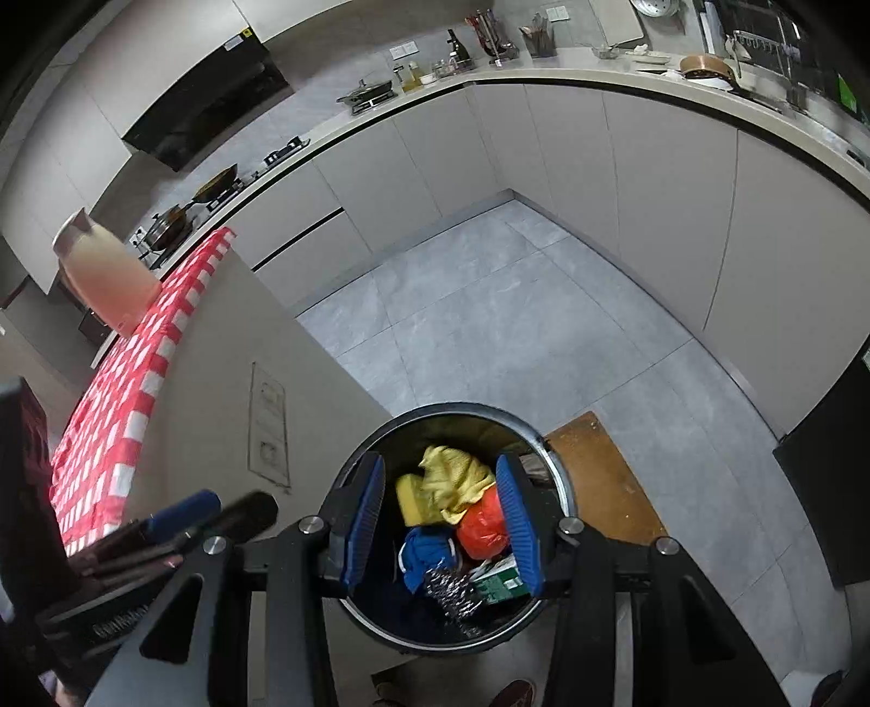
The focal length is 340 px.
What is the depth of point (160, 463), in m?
0.22
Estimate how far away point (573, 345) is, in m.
1.09
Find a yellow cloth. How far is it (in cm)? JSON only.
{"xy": [457, 479], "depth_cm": 35.9}
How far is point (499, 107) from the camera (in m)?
1.12
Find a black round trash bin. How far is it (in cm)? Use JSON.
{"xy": [412, 624], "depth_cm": 25.9}
